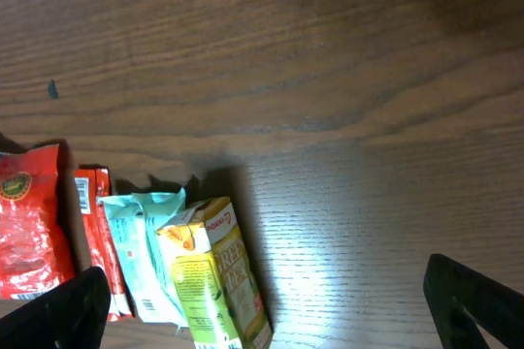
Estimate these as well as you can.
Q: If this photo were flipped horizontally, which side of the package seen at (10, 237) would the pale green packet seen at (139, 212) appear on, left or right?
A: left
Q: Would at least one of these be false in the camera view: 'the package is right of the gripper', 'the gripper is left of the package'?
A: yes
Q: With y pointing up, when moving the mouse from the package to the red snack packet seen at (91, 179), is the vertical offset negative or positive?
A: positive
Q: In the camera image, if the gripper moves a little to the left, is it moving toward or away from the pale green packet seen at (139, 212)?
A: toward
